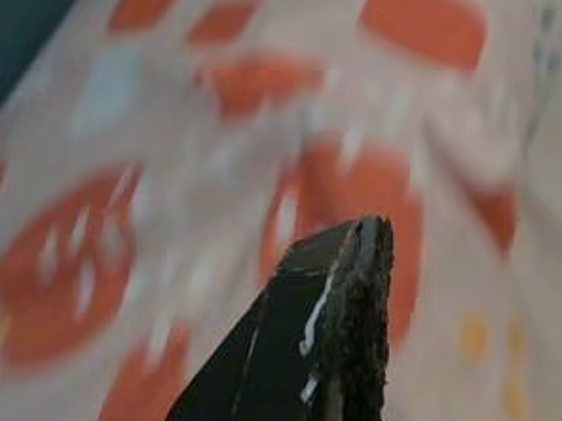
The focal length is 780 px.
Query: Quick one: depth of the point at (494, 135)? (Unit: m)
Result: 0.322 metres
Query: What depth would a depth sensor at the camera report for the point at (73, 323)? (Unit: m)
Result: 0.308 metres
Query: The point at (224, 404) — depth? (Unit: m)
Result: 0.072 metres
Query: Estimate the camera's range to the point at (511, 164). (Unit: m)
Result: 0.326 metres
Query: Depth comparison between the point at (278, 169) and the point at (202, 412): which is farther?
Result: the point at (278, 169)
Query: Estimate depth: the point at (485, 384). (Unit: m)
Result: 0.269 metres
